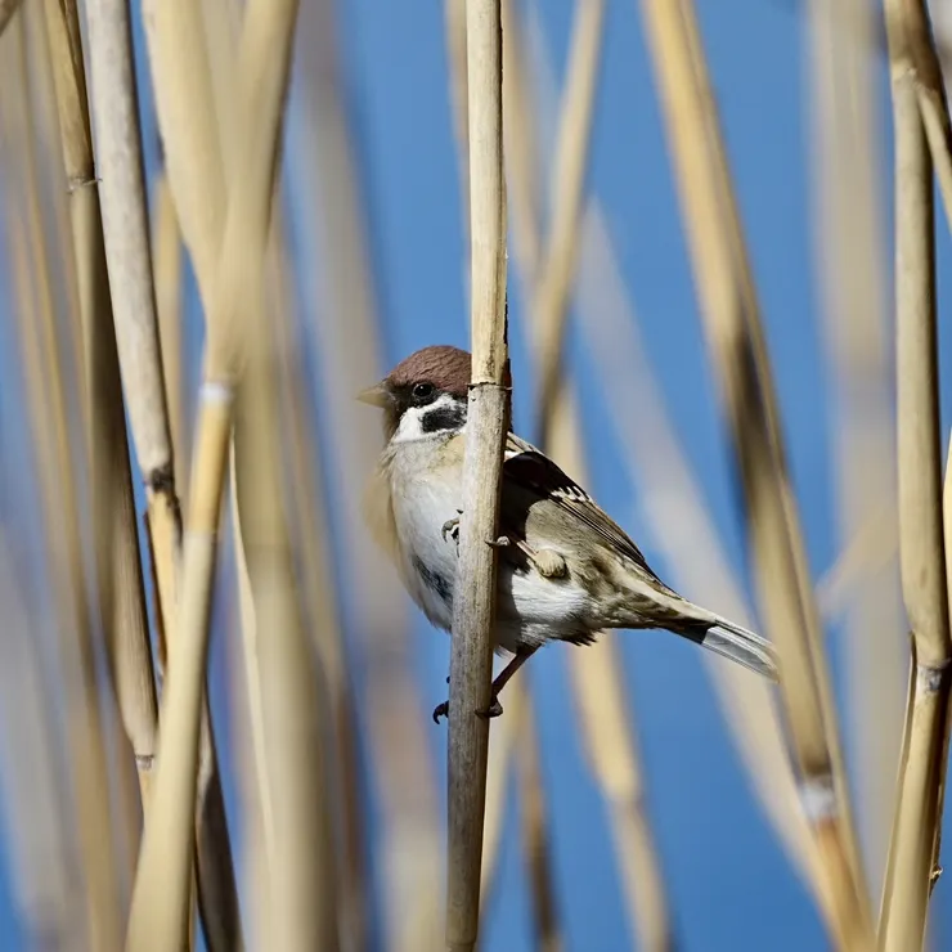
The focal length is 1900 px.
### Depth reading at the sparrow located at <531, 542>? In centimetres, please.
47.8 centimeters

